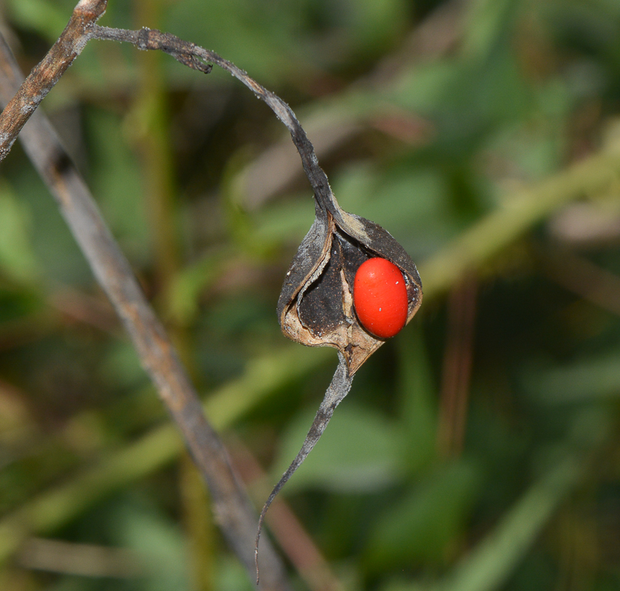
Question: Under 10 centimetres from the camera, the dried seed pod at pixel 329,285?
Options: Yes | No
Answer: No

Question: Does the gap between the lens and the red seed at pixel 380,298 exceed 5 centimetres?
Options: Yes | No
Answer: Yes

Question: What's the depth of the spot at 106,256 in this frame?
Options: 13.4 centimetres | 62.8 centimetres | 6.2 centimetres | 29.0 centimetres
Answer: 13.4 centimetres

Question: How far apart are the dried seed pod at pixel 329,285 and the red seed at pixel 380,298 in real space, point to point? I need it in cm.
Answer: 1.2 centimetres

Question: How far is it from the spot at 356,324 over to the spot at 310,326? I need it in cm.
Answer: 0.6 centimetres

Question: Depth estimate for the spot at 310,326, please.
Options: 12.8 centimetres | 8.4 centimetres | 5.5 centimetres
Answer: 12.8 centimetres

